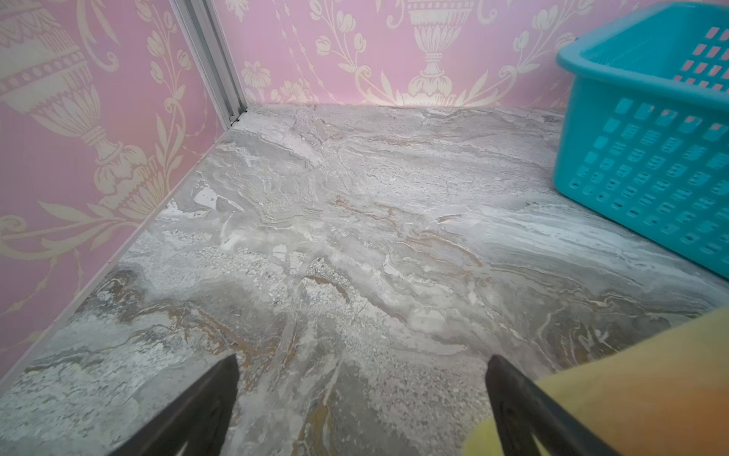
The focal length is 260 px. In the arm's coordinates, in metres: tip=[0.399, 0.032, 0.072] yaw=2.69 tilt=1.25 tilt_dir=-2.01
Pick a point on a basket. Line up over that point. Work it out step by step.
Basket: pixel (644, 151)
Going straight down, the gripper lands at: (362, 411)
Offset right in the image ≈ 0.187 m
Offset up in the image ≈ 0.118 m
Image right, in the arm's axes = (cos(yaw), sin(yaw)) = (cos(2.69), sin(2.69)) = (-0.900, 0.436)
Image up, in the arm's axes = (-sin(yaw), cos(yaw)) = (-0.436, -0.900)
Move = offset right · image right + offset up · image up = 0.187 · (-0.900, 0.436) + 0.118 · (-0.436, -0.900) = (-0.220, -0.025) m
Target = tip + move = (0.399, 0.032) + (-0.220, -0.025) = (0.179, 0.007) m
Length of the move = √((-0.220)² + (-0.025)²) = 0.221 m
Already lined up (within 0.02 m)? 0.221 ≥ 0.02, so no
